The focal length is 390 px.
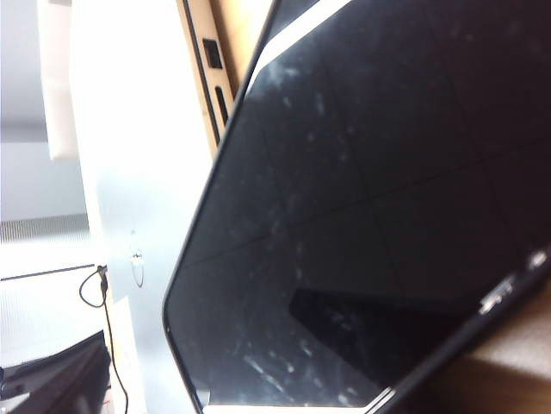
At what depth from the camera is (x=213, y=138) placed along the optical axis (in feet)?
0.490

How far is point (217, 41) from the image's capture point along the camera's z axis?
0.157 metres

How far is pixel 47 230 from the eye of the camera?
1.908 metres

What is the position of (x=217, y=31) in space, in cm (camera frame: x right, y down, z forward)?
(-2.5, -7.0, 15.8)

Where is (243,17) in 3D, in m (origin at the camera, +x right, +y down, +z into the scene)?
(-0.013, -0.067, 0.140)

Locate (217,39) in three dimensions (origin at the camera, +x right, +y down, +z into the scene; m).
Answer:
(-0.025, -0.066, 0.157)

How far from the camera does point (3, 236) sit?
1.847 m

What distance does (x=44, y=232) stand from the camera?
190.3 cm

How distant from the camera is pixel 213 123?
151 mm

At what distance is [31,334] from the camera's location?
5.805 ft

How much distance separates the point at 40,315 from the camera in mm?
1785

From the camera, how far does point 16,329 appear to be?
175.4 centimetres
